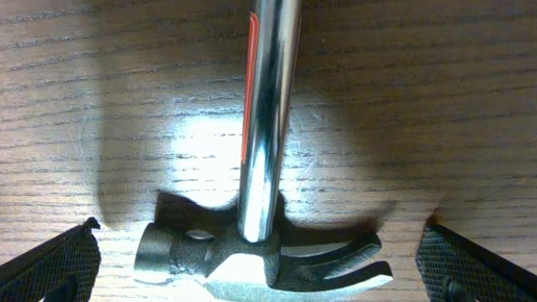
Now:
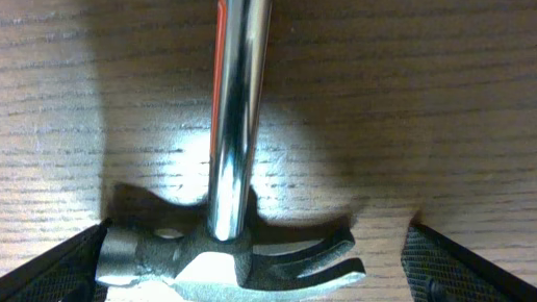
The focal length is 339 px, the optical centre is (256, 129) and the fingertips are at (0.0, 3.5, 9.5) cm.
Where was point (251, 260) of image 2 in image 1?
[280, 261]
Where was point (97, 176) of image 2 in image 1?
[136, 181]
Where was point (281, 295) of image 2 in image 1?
[309, 295]
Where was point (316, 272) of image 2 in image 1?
[343, 274]
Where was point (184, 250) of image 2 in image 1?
[216, 251]
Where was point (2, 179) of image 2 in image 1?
[49, 183]
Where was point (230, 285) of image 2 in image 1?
[259, 286]
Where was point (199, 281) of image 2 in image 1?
[230, 281]
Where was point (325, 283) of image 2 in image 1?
[352, 285]
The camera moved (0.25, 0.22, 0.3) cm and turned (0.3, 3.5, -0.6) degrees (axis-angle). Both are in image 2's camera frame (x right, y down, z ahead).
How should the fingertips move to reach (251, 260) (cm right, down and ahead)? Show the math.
Match in image 1: (280, 261)
Lens distortion: small, but the parallax is too slight for a reliable depth
Depth ~ 9.2 cm
Right of the camera = (x - centre x) * depth / focal length = (251 - 256) * 9.2 / 339 = -0.1 cm
Down from the camera = (y - centre y) * depth / focal length = (260 - 129) * 9.2 / 339 = 3.6 cm
From the fingertips = (right, down, depth) - fingertips = (-0.1, 3.6, 9.2) - (0.0, 3.5, 9.5) = (-0.1, 0.1, -0.3) cm
Would the fingertips close on that exact spot? yes
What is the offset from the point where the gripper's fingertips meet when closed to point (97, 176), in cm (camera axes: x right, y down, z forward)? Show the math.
Match in image 1: (136, 181)
Lens distortion: small, but the parallax is too slight for a reliable depth
Depth ~ 9.1 cm
Right of the camera = (x - centre x) * depth / focal length = (97 - 256) * 9.1 / 339 = -4.3 cm
Down from the camera = (y - centre y) * depth / focal length = (176 - 129) * 9.1 / 339 = 1.3 cm
From the fingertips = (right, down, depth) - fingertips = (-4.3, 1.3, 9.1) - (0.0, 3.5, 9.5) = (-4.3, -2.2, -0.4) cm
Would the fingertips close on that exact spot? no
